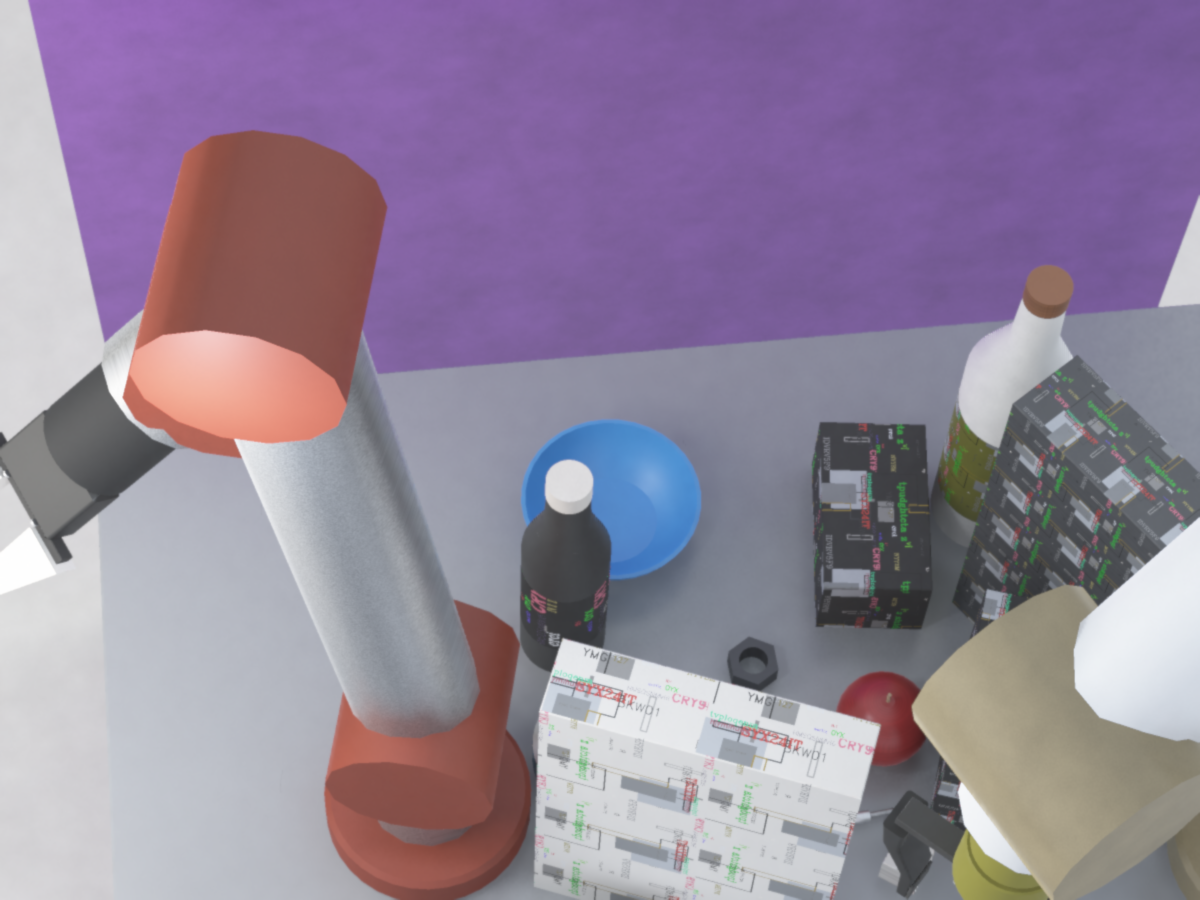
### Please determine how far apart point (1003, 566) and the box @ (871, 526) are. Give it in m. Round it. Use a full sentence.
The estimated distance from the box @ (871, 526) to point (1003, 566) is 0.1m.

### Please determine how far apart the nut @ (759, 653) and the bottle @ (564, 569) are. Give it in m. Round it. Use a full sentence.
The estimated distance from the bottle @ (564, 569) to the nut @ (759, 653) is 0.2m.

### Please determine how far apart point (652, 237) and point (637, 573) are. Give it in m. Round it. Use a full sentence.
The estimated distance from point (637, 573) to point (652, 237) is 0.4m.

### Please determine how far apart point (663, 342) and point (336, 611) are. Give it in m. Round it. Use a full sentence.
The estimated distance from point (336, 611) to point (663, 342) is 0.9m.

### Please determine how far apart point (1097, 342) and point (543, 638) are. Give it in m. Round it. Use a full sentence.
The estimated distance from point (543, 638) to point (1097, 342) is 0.5m.

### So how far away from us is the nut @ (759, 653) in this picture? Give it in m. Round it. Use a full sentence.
The nut @ (759, 653) is at a depth of 2.1m.

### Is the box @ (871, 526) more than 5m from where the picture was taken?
no

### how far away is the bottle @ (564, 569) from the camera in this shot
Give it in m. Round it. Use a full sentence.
The bottle @ (564, 569) has a depth from the camera of 2.0m.

